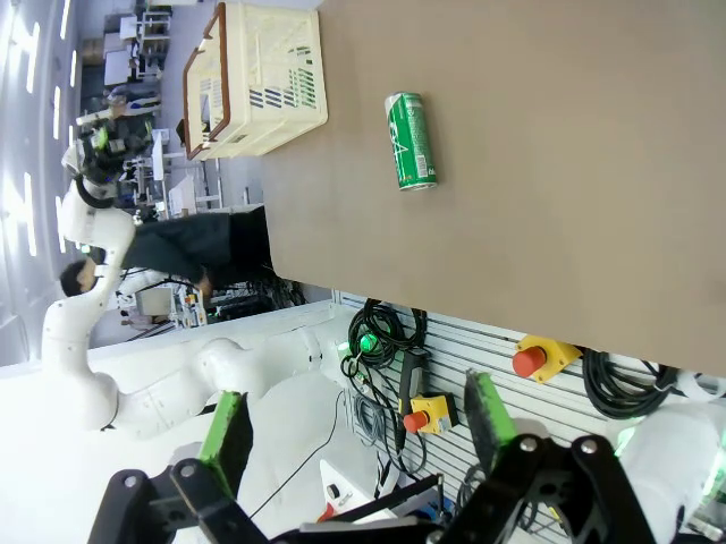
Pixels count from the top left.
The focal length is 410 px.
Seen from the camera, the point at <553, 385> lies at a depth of 595 mm.
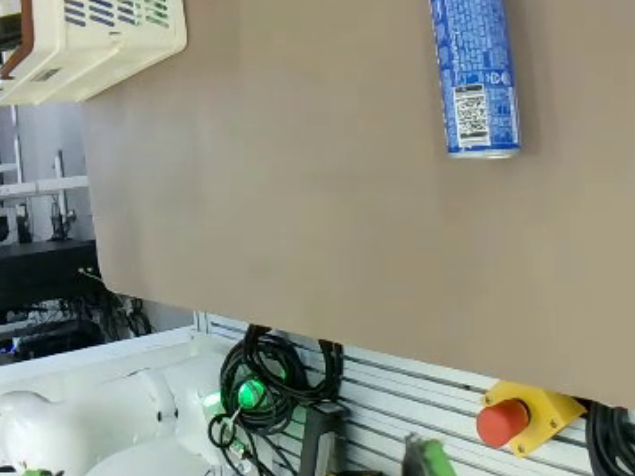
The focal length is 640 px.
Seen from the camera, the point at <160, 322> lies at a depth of 2916 mm.
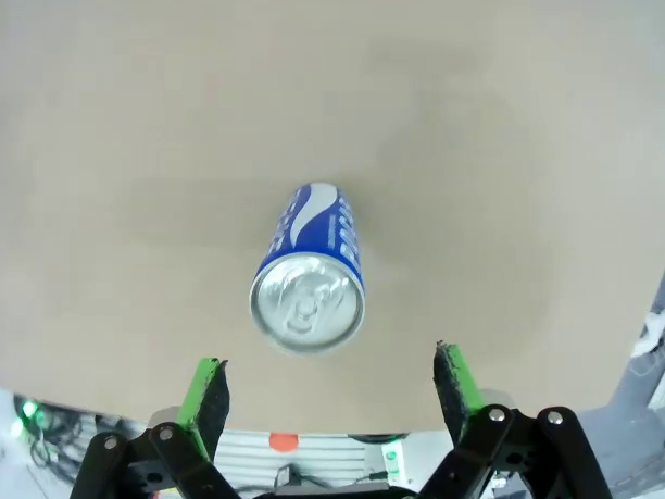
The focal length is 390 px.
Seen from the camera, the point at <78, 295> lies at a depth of 326 mm.
